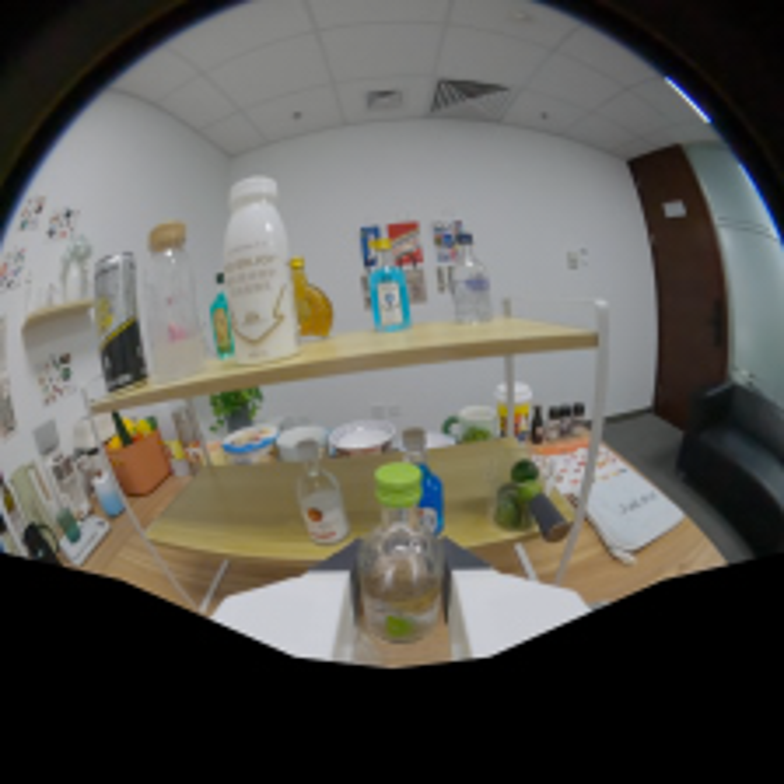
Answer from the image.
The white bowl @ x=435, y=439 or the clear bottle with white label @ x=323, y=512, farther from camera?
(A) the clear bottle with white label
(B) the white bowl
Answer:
(B) the white bowl
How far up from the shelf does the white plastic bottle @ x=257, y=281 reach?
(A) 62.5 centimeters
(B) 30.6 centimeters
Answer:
(B) 30.6 centimeters
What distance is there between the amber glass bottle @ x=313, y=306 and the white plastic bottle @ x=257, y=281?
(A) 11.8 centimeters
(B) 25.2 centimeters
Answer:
(A) 11.8 centimeters
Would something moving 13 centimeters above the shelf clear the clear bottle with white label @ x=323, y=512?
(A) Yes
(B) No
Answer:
(A) Yes
